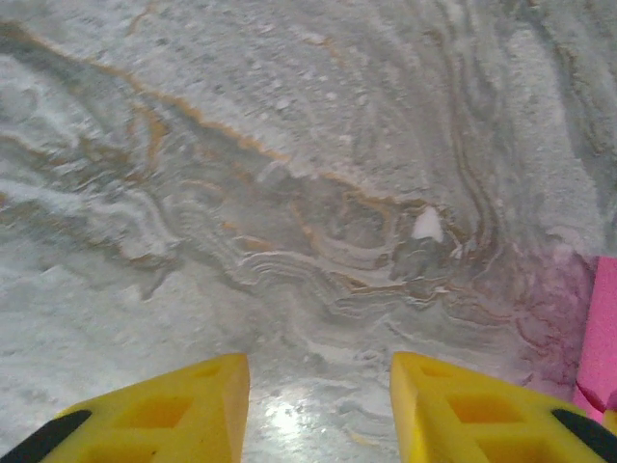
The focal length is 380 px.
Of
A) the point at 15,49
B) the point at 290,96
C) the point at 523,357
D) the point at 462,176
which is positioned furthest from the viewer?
the point at 523,357

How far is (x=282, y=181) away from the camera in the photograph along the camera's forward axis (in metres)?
0.151

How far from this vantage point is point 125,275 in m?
0.127

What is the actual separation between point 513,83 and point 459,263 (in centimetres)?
10.7

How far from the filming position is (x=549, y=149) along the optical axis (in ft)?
0.781

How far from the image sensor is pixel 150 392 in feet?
0.235

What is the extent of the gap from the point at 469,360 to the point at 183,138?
0.198m

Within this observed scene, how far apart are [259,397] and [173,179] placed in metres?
0.095

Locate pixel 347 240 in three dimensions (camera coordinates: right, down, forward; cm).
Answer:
(1.5, 0.4, 16.9)

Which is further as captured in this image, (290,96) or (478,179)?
(478,179)

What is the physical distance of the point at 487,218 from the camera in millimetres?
215

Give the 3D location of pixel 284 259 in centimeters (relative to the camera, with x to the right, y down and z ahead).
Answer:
(-1.2, 1.1, 15.5)

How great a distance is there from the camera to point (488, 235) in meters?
0.218

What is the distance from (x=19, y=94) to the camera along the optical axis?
0.107m

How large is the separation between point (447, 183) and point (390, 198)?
0.128 ft

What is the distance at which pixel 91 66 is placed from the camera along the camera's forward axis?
11.5cm

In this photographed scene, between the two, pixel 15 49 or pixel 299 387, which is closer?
pixel 15 49

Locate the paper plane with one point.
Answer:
(604, 329)
